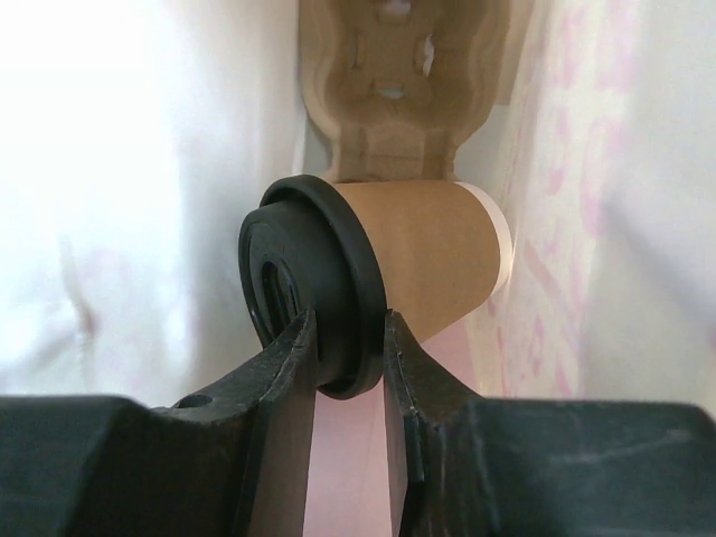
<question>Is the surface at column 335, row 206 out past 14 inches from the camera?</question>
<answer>Nope.</answer>
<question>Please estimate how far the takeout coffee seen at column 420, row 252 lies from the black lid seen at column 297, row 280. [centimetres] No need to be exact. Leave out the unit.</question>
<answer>5</answer>
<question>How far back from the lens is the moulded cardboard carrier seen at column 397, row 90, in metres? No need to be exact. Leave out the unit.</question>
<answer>0.25</answer>
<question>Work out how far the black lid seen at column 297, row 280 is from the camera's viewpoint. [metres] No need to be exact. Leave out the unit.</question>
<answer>0.15</answer>
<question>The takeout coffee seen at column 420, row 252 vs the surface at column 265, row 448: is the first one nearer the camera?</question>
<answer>Nope.</answer>
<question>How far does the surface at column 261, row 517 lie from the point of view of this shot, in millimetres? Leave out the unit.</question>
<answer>73</answer>
